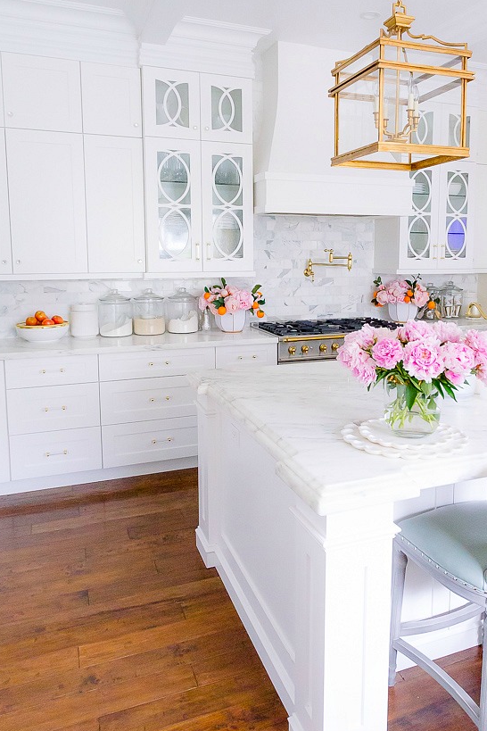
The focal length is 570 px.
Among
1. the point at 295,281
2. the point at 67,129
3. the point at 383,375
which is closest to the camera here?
the point at 383,375

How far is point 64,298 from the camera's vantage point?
13.1ft

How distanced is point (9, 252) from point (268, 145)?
1825 mm

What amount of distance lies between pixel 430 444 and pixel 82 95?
3087mm

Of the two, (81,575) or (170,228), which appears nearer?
(81,575)

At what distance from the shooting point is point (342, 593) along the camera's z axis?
150cm

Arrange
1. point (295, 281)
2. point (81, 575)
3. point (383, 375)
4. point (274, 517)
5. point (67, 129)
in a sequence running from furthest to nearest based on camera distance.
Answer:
point (295, 281) > point (67, 129) > point (81, 575) > point (274, 517) > point (383, 375)

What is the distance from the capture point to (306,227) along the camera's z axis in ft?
14.6

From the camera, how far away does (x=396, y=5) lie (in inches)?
65.9

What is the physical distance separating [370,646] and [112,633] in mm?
1207

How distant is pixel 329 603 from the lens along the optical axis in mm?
1489

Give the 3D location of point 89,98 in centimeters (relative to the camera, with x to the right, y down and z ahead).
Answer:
(-96, -168, 350)

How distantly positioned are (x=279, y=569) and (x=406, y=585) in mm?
440

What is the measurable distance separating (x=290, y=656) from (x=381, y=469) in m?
0.82

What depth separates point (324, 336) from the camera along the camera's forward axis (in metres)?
3.90

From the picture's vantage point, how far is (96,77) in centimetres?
349

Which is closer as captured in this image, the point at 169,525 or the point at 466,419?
the point at 466,419

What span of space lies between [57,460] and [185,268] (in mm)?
1453

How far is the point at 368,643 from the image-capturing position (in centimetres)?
155

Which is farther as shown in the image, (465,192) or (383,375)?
(465,192)

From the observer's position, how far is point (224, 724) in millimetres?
1911

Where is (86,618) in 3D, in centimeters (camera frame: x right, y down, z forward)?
(-63, 101, 246)

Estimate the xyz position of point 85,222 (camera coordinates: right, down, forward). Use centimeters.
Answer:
(-101, -92, 364)
